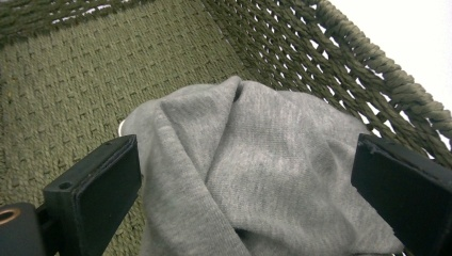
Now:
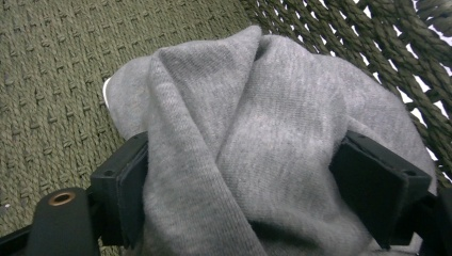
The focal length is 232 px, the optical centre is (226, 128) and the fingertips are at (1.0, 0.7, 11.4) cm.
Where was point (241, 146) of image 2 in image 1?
[223, 171]
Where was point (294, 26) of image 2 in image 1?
[276, 65]
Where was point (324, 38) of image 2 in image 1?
[299, 75]
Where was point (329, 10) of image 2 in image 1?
[299, 53]
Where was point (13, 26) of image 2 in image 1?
[45, 83]
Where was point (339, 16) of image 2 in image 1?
[306, 58]
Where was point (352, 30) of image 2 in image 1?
[317, 68]
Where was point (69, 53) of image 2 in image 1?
[90, 102]
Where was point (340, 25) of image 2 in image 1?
[308, 64]
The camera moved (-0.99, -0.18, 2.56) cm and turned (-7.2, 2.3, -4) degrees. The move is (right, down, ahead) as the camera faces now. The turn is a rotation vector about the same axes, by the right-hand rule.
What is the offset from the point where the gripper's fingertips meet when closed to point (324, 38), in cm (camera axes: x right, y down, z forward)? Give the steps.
In image 1: (299, 75)
Lens distortion: small
With the camera's turn undone = (299, 75) rotated by (7.2, -2.3, 4) degrees = (296, 49)
Parallax in x = 296 − 324 = -28 px
Pixels from centre = 296 − 226 = 70 px
Depth = (focal length × move right − pixels from centre × move ahead) / parallax = (232 × (-0.99) − 70 × 2.56) / (-28) = (-229.68 − 179.2) / (-28) = -408.88 / (-28) = 14.6 cm
Right of the camera = (x − centre x) × depth / focal length = (324 − 226) × 14.6 / 232 = 6.2 cm
Down from the camera = (y − centre y) × depth / focal length = (38 − 128) × 14.6 / 232 = -5.7 cm
Offset = (right, down, depth) − fingertips = (6.2, -5.7, 14.6) − (1.0, 0.7, 11.4) = (5.2, -6.4, 3.2) cm
If I closed now, would that point be between the fingertips? no
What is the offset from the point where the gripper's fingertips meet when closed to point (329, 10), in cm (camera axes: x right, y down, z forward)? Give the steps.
In image 1: (299, 53)
Lens distortion: small
With the camera's turn undone = (299, 53) rotated by (7.2, -2.3, 4) degrees = (298, 26)
Parallax in x = 298 − 329 = -31 px
Pixels from centre = 298 − 226 = 72 px
Depth = (focal length × move right − pixels from centre × move ahead) / parallax = (232 × (-0.99) − 72 × 2.56) / (-31) = (-229.68 − 184.32) / (-31) = -414 / (-31) = 13.4 cm
Right of the camera ≈ 6.1 cm
Down from the camera ≈ -6.9 cm
Offset = (right, down, depth) − fingertips = (6.1, -6.9, 13.4) − (1.0, 0.7, 11.4) = (5.1, -7.6, 2.0) cm
If I closed now, would that point be between the fingertips? no
